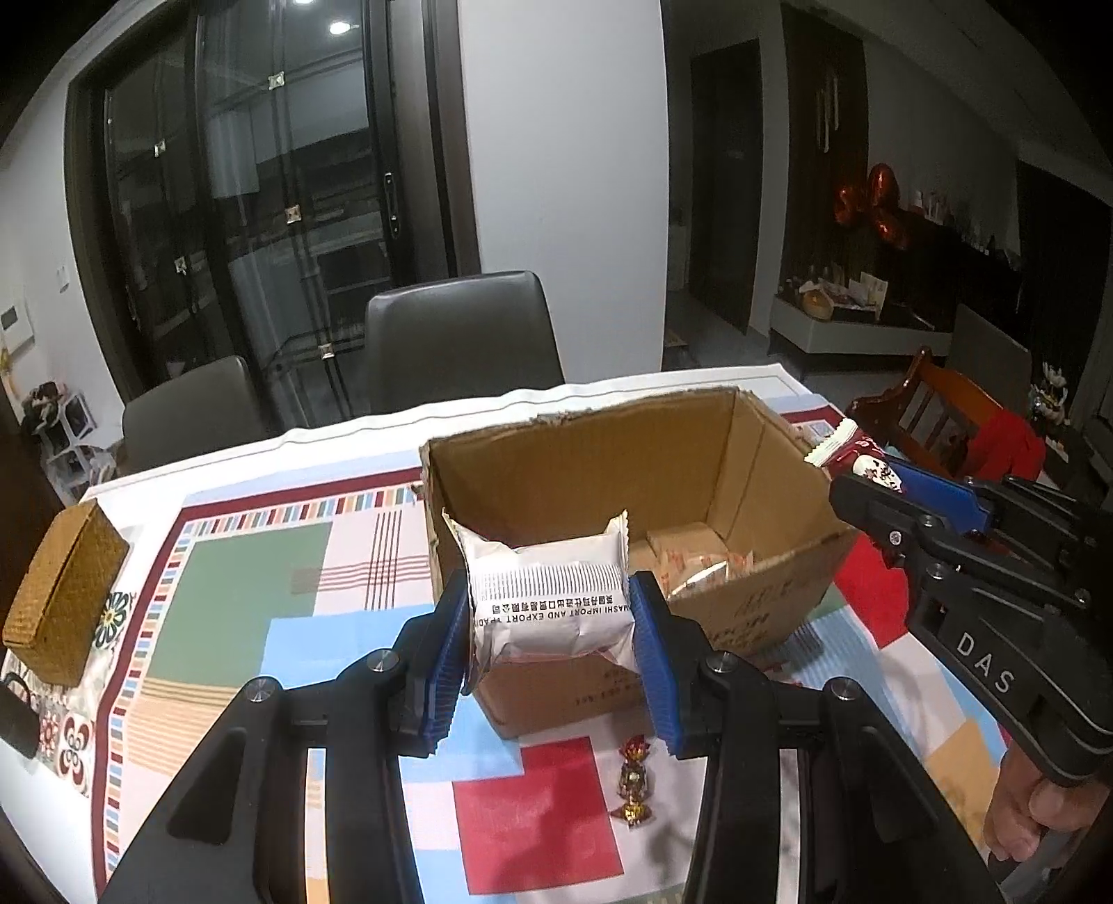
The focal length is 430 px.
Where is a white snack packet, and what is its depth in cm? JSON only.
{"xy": [550, 592], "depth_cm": 10.3}
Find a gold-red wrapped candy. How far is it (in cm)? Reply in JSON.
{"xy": [634, 779], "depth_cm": 20.5}
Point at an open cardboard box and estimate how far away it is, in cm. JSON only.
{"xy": [696, 446], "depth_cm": 31.4}
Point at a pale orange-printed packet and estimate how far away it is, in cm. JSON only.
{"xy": [703, 560], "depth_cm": 30.1}
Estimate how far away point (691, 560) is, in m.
0.308
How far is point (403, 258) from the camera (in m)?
1.153
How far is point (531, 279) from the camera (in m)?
0.781
